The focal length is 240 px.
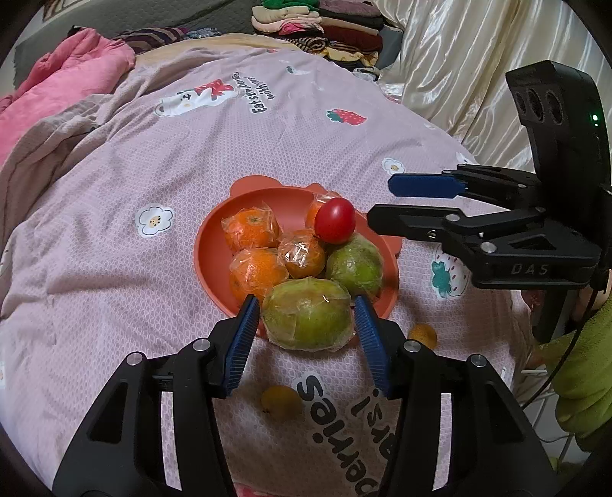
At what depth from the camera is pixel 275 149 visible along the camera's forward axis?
0.253m

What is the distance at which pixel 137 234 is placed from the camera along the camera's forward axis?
15.8cm

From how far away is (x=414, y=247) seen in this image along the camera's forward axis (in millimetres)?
206

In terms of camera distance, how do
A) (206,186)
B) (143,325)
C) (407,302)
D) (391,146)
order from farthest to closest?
1. (391,146)
2. (206,186)
3. (407,302)
4. (143,325)

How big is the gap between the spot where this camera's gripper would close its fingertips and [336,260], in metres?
0.043

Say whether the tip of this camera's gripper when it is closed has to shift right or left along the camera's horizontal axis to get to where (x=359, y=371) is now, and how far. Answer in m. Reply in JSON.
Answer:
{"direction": "right", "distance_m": 0.038}

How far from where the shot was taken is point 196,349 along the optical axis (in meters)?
0.071

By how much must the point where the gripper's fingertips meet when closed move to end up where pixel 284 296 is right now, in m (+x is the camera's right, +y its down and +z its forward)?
(-0.010, -0.009, -0.016)

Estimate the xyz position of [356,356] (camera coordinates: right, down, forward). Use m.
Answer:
(0.036, 0.079, 0.150)

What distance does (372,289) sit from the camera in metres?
0.153

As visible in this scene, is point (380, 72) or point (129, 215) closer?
point (129, 215)

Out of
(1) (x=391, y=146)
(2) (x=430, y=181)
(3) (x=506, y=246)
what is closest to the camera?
(3) (x=506, y=246)

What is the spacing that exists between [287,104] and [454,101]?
132.8 centimetres

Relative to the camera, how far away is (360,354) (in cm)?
15.1

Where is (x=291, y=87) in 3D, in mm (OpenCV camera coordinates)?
(-29, -316, 397)

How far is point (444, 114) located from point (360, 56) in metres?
0.737

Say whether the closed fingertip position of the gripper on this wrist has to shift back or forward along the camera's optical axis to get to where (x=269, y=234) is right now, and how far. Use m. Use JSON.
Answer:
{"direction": "forward", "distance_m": 0.035}

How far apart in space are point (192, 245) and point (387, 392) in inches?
6.52

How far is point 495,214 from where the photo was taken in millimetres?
84

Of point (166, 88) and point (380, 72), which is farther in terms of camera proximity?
point (380, 72)

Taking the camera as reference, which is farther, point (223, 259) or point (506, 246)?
point (223, 259)

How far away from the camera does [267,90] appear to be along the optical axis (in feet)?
1.218

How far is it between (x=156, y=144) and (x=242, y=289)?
21.8 centimetres

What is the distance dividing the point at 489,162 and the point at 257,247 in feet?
5.303

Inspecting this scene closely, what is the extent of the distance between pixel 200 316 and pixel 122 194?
0.143m

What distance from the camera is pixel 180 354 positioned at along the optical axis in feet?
0.221

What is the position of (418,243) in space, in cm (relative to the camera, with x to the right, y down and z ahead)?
(11.0, -0.1, 21.0)
